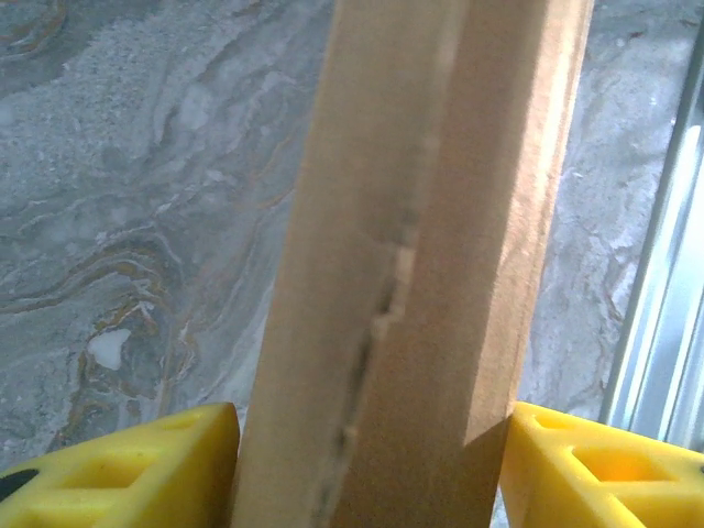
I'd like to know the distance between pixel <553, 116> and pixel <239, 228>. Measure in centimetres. About 18.6 cm.
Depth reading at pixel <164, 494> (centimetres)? About 6.2 cm.
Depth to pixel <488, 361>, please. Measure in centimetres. About 7.2 cm.
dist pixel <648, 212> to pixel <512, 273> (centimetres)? About 26.9 cm.
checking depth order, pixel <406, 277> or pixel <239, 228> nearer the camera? Pixel <406, 277>.
